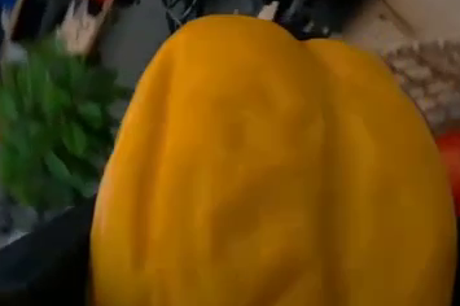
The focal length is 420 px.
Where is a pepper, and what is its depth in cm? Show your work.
Location: (276, 187)
Edges: (100, 188), (448, 188)
Size in the image = 448 - 100 = 348 px
Physical size ≈ 6.3 cm
Distance from the camera = focal length × physical size / size in the image = 420 × 6.3 / 348 = 7.6 cm
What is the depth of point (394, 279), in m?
0.069
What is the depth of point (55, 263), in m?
0.064
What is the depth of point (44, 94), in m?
0.480
